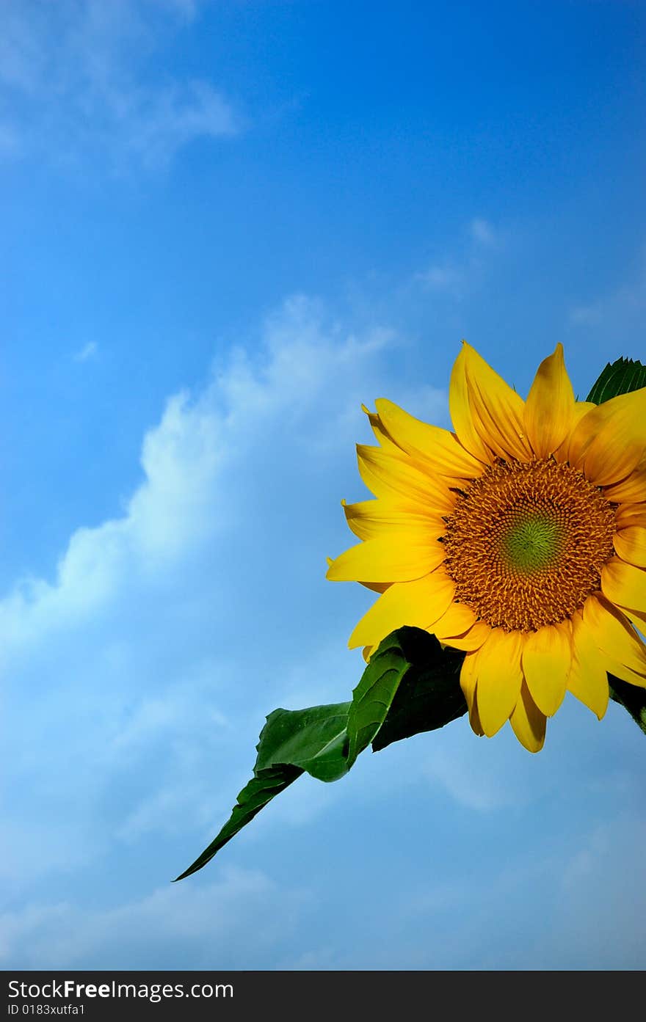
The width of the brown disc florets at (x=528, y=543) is 0.080 meters.
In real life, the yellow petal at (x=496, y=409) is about 0.061 meters long.
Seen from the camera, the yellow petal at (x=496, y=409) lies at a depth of 0.630 meters.
